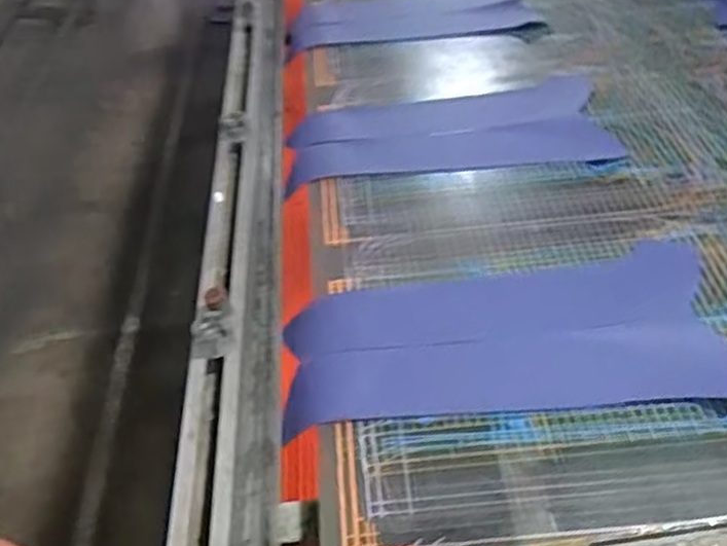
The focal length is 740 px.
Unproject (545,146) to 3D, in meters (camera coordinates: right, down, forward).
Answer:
(0.248, -0.172, 1.008)

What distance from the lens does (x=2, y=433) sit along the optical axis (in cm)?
177.0

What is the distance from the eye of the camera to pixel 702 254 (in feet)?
2.732

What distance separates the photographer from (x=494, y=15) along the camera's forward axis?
1325mm

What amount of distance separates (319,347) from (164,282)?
1.359m

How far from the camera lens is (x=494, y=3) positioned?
4.448ft

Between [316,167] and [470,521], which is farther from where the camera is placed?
[316,167]

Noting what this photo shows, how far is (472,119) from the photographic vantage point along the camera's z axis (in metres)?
1.082

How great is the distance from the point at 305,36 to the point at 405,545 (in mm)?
1012

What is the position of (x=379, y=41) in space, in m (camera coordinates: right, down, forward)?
(0.029, -0.415, 1.320)

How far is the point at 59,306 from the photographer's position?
6.793 feet

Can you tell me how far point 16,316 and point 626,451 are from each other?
1.846 metres

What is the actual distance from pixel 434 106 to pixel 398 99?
62 millimetres

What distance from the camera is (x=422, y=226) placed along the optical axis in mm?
909

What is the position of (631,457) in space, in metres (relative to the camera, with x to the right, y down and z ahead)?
(0.235, 0.161, 0.651)

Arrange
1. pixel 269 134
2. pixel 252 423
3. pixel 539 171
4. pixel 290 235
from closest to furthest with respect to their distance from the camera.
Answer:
1. pixel 252 423
2. pixel 539 171
3. pixel 269 134
4. pixel 290 235

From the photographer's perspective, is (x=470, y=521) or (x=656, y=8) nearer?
(x=470, y=521)

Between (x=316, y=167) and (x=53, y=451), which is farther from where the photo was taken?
(x=53, y=451)

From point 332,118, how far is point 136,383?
3.427ft

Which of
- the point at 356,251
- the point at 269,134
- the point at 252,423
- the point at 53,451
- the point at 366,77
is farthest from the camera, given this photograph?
the point at 53,451

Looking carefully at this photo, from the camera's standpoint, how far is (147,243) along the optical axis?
2.177 metres

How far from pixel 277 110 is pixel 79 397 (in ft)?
3.527

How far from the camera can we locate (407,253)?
2.879ft
